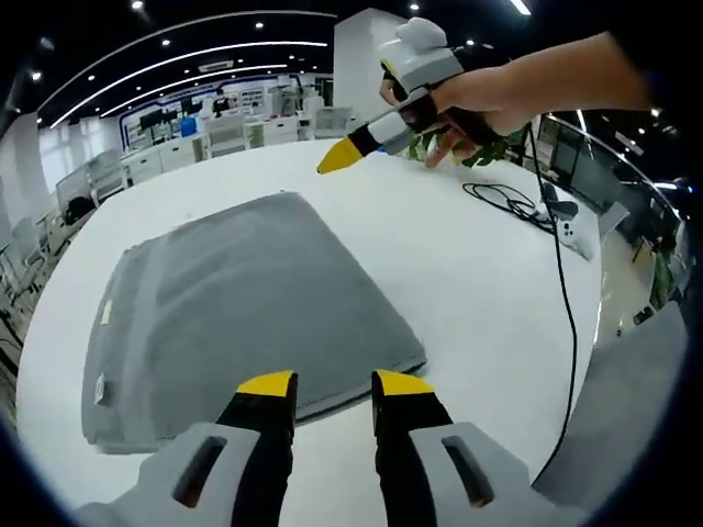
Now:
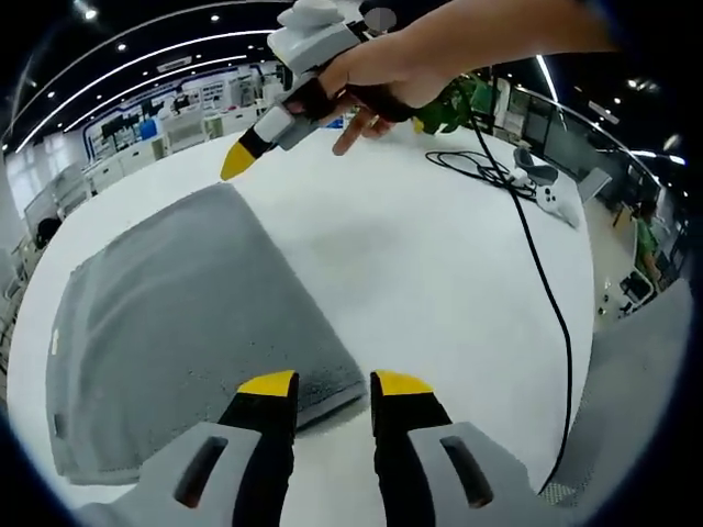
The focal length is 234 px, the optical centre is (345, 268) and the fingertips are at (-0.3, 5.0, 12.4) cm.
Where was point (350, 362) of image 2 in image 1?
[419, 348]
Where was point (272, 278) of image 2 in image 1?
[347, 279]
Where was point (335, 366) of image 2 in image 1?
[406, 347]
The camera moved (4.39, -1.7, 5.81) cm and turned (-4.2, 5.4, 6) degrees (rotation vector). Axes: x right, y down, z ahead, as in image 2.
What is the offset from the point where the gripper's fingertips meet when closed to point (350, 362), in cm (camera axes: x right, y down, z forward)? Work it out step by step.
In image 1: (419, 348)
Lens distortion: small
Corrected for the turn = (419, 348) rotated by (4.2, -5.4, -6) degrees = (401, 321)
Shift in x = 401 − 350 = 51 px
Pixels from centre = 401 − 345 = 56 px
Depth = (focal length × move right − pixels from centre × move ahead) / shift = (234 × 4.39 − 56 × 5.81) / 51 = (1027.26 − 325.36) / 51 = 701.9 / 51 = 13.8 cm
Right of the camera ≈ 0.3 cm
Down from the camera ≈ 5.9 cm
Offset = (right, down, depth) − fingertips = (0.3, 5.9, 13.8) − (-0.3, 5.0, 12.4) = (0.6, 0.9, 1.4) cm
Would closing now pinch that exact spot? maybe
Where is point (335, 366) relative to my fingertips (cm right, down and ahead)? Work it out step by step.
In image 1: (406, 347)
Lens distortion: too large to triangulate
Depth ≈ 14.3 cm
Right of the camera ≈ -0.6 cm
Down from the camera ≈ 6.3 cm
Offset = (right, down, depth) − fingertips = (-0.6, 6.3, 14.3) − (-0.3, 5.0, 12.4) = (-0.3, 1.3, 1.9) cm
Would closing now pinch that exact spot? no
